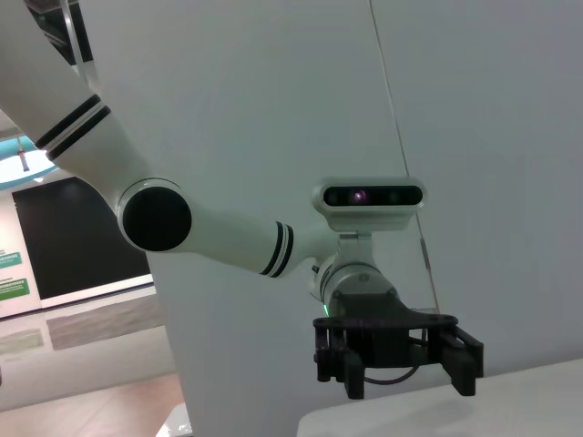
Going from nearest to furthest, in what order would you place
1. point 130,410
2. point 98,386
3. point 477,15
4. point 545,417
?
1. point 545,417
2. point 477,15
3. point 130,410
4. point 98,386

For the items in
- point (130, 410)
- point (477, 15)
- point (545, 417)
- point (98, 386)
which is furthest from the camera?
point (98, 386)

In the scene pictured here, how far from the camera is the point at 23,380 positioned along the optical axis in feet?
12.55

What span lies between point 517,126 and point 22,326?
16.611 ft

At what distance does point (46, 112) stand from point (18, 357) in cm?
440.1

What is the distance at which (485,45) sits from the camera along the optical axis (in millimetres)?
732

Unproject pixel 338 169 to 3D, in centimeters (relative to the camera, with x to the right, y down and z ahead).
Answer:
(5.7, -7.0, 77.3)

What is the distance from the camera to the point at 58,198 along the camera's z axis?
184.69 inches

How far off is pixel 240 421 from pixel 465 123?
1.725 feet

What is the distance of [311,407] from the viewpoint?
79.5 cm

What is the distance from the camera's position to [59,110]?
0.43 metres

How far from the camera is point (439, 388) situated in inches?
30.17

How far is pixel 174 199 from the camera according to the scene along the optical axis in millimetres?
425

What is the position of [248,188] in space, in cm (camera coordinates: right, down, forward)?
(-7.0, -4.5, 77.9)

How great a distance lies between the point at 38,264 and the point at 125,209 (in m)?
4.92

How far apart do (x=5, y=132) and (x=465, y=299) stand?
4.20m

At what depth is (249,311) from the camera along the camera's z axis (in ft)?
2.58

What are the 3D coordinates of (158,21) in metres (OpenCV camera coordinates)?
(-0.190, -0.270, 0.756)

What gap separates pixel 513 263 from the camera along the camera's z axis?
77.0 centimetres

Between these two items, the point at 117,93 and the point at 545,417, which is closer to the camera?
the point at 545,417

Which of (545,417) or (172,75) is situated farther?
(172,75)

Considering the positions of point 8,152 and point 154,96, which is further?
point 8,152

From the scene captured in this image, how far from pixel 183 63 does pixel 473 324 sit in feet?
1.79
